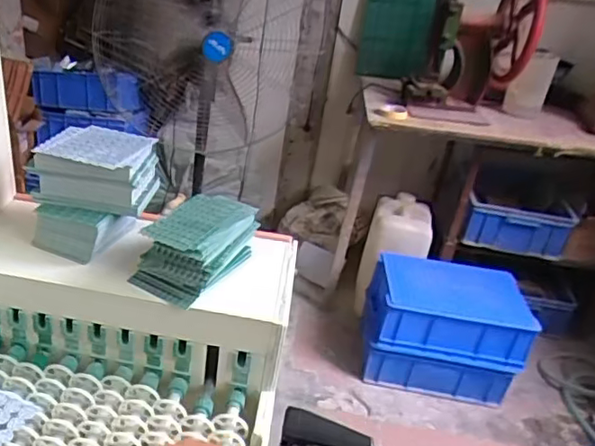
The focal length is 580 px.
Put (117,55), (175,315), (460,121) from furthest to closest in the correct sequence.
(117,55)
(460,121)
(175,315)

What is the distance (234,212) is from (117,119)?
2.272m

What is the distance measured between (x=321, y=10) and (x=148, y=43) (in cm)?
71.4

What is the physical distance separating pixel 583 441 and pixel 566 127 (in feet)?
3.275

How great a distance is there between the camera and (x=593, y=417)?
2128 millimetres

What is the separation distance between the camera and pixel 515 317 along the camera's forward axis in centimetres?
201.5

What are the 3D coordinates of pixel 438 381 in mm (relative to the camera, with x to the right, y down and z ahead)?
(479, 556, 2130)

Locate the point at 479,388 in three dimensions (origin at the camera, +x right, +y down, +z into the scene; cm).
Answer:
(62.2, 58.5, 216.7)

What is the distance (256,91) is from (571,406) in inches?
61.41

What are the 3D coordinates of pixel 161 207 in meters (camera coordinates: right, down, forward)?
(-0.622, -0.073, 2.602)

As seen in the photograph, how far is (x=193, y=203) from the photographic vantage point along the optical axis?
28.41 inches

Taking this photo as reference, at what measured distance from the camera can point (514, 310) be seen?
2.038 m

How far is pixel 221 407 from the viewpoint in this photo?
2.207 feet

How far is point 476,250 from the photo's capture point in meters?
2.377

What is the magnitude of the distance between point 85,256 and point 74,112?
223.4 cm

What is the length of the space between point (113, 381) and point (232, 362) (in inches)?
5.68

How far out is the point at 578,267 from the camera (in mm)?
2352

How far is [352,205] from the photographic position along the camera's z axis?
7.867 ft

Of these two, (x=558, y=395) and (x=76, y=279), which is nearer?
(x=76, y=279)

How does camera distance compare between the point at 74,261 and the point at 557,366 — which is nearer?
the point at 74,261

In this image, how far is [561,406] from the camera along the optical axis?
2167 mm

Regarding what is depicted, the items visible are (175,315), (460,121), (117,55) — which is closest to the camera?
(175,315)
